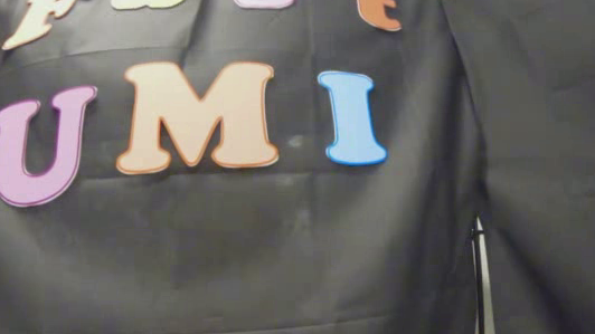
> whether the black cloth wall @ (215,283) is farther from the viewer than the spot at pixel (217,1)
No.
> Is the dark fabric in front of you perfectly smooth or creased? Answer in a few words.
It's creased.
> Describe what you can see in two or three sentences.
A dark, creased cloth fills the view, with colourful cut-out letters on it. A purple U, a peach M and a blue I form a row, and the bottoms of more letters show along the top edge. At the lower right, a narrow pale strip shows beside a fold or gap in the cloth.
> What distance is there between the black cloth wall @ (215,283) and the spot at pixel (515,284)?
91.2 centimetres.
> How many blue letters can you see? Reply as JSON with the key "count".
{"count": 1}
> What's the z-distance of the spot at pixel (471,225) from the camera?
103.5 centimetres.
